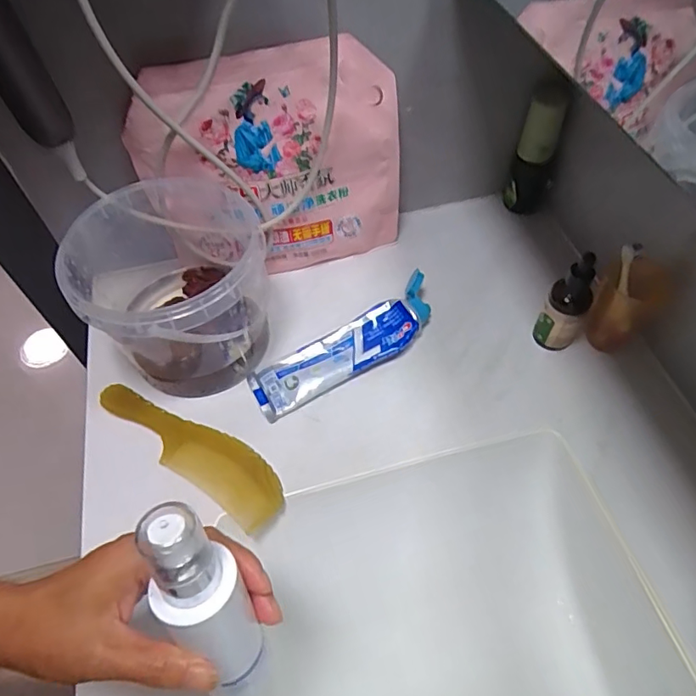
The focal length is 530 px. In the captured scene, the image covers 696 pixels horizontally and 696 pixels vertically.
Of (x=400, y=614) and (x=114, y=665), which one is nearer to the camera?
(x=114, y=665)

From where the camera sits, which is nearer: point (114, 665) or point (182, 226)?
point (114, 665)

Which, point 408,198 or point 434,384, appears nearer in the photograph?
point 434,384

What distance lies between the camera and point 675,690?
431 millimetres

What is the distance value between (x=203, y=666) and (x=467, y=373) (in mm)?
344

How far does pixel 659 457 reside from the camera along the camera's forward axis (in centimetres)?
45.6

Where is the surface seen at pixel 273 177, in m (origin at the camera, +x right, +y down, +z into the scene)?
(-0.070, -0.160, 0.494)

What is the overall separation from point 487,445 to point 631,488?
0.409 ft

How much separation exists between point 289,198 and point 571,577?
0.440 m

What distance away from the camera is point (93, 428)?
20.97 inches

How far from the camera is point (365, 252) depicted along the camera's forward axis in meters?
0.598

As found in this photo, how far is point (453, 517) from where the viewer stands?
0.486m

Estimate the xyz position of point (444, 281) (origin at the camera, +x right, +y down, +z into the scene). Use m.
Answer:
(0.107, -0.074, 0.583)

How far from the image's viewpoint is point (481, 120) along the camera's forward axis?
55.9 centimetres

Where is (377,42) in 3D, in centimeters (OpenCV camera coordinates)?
(2.6, -27.1, 46.6)

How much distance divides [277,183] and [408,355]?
0.680 ft

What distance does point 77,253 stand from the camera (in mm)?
449

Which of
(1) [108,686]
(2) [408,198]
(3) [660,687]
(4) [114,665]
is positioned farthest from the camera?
(2) [408,198]

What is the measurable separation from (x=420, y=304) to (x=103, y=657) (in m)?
0.392

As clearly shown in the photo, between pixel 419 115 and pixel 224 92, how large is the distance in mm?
203

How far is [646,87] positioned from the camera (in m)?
0.534

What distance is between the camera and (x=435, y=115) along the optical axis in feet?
1.774

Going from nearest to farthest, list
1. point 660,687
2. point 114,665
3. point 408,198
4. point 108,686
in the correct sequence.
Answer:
point 114,665
point 108,686
point 660,687
point 408,198
